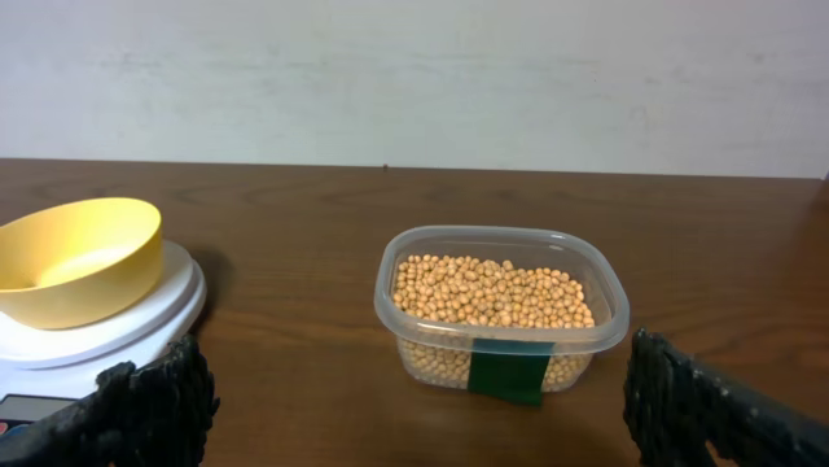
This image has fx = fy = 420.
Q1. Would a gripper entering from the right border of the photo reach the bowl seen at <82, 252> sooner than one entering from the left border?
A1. no

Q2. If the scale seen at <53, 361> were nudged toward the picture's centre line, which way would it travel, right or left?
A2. right

